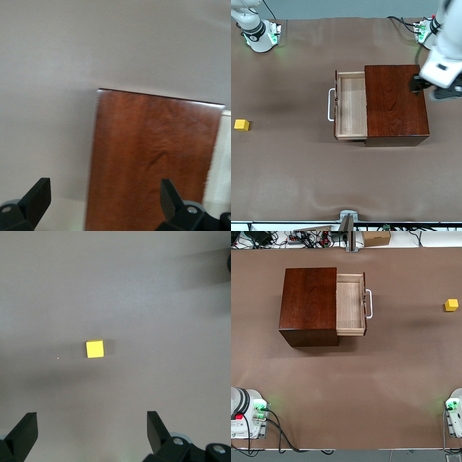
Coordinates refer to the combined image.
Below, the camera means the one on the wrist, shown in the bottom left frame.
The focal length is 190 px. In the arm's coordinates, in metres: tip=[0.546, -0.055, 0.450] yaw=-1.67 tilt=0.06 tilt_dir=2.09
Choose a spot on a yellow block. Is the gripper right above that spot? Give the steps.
Yellow block: at (95, 348)
Going straight down, the gripper lands at: (106, 344)
Error right in the picture ≈ -0.033 m
Error up in the picture ≈ -0.004 m
Picture right, in the arm's axes = (cos(yaw), sin(yaw)) = (cos(-1.67), sin(-1.67)) = (-0.099, -0.995)
Picture up, in the arm's axes = (-sin(yaw), cos(yaw)) = (0.995, -0.099)
Move = error right × picture right + error up × picture up = -0.033 × (-0.099, -0.995) + (-0.004) × (0.995, -0.099) = (-0.001, 0.033) m
Goal = tip + move = (0.546, -0.055) + (-0.001, 0.033) = (0.545, -0.022) m
Length of the move = √((-0.001)² + 0.033²) = 0.033 m
Lined up (within 0.02 m)? 0.033 ≥ 0.02, so no
